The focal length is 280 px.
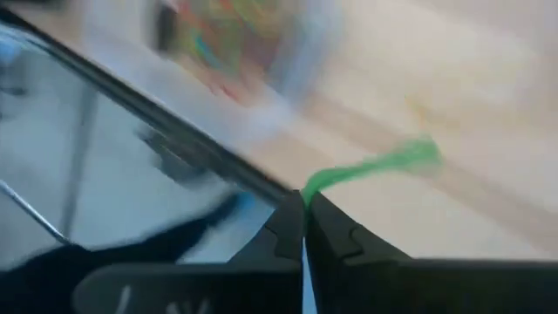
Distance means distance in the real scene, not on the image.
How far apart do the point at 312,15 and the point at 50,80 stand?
38.5 centimetres

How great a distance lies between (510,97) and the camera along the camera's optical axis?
0.198m

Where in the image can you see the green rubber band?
(316, 181)

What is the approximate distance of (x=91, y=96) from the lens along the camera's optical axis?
0.376 m

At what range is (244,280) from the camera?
34mm

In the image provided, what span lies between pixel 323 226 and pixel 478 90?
0.194m

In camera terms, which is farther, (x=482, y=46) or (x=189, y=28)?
(x=189, y=28)

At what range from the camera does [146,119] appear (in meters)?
0.337

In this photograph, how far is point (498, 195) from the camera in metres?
0.213

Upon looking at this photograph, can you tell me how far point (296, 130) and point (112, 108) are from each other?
0.255m

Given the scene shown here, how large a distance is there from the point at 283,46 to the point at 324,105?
64mm

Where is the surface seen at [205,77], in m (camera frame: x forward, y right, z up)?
(0.295, -0.076, 0.082)

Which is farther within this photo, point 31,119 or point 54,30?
point 31,119

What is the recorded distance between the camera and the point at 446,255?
0.237 m

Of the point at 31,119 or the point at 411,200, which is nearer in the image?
the point at 411,200

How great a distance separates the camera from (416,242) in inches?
9.64

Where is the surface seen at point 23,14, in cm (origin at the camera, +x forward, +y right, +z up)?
(38.9, -35.4, 19.6)

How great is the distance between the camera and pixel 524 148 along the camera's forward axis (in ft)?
0.659
